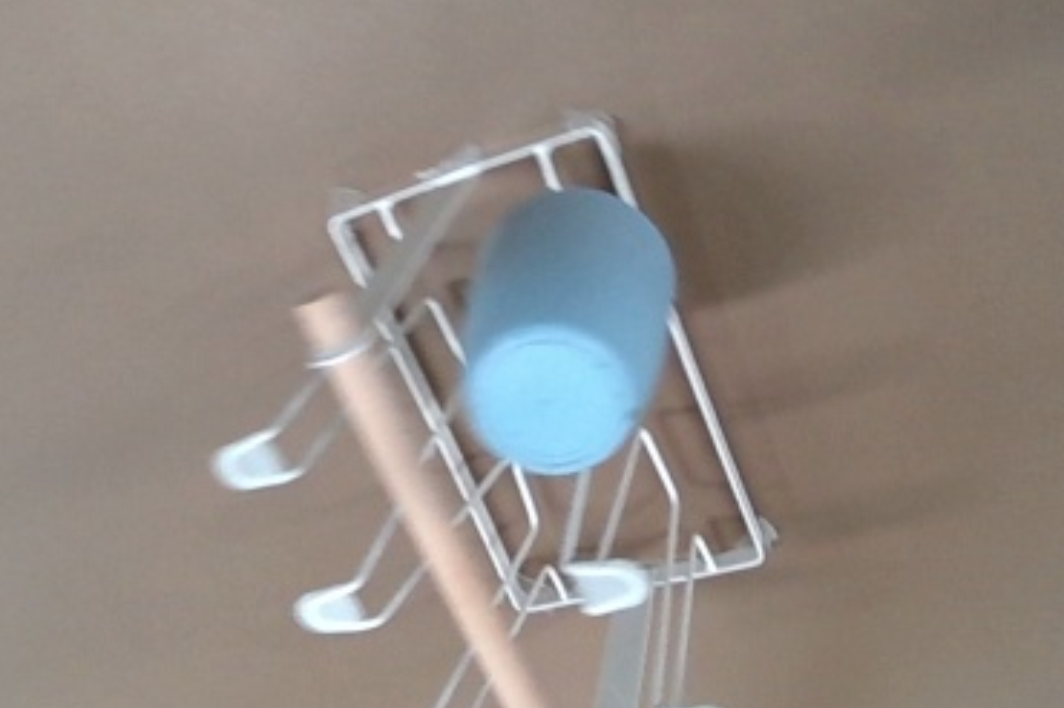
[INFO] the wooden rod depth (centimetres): 36.0
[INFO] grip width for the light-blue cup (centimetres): 6.6
